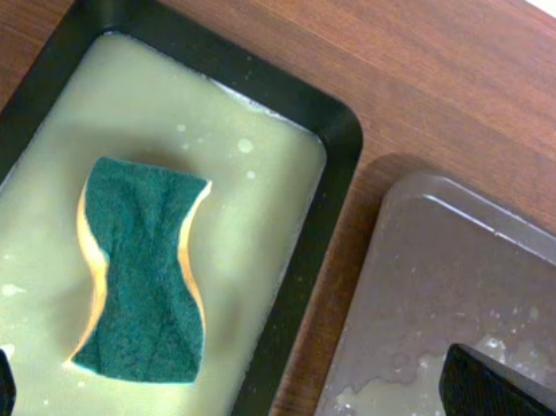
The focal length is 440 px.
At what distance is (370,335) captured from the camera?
0.294 metres

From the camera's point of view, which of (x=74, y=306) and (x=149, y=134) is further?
(x=149, y=134)

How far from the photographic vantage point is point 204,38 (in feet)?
0.882

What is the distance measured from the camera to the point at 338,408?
0.274 metres

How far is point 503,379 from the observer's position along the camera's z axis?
83 mm

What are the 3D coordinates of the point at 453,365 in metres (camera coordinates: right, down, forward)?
(0.037, 0.034, 0.096)

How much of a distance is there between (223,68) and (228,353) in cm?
18.1

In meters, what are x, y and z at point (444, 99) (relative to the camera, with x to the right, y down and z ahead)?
(0.134, -0.088, 0.371)

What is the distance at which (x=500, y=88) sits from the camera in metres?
0.397

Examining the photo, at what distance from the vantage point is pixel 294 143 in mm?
304

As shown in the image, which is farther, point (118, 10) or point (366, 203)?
point (366, 203)

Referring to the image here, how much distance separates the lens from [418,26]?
1.250 feet

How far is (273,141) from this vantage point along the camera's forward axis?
0.299 m

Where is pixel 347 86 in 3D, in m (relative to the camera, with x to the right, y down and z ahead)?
(0.052, -0.092, 0.340)

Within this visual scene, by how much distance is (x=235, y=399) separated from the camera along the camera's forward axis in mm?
250

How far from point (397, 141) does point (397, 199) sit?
0.158 ft

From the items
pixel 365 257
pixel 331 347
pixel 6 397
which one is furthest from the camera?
pixel 365 257

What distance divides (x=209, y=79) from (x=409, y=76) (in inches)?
6.59

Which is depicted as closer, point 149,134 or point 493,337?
point 149,134

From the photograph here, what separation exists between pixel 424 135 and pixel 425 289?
12.0cm

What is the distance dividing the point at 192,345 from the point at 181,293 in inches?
1.06

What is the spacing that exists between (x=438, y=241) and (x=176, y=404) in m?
0.216

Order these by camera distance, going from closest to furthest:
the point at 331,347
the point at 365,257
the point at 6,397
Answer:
the point at 6,397 < the point at 331,347 < the point at 365,257
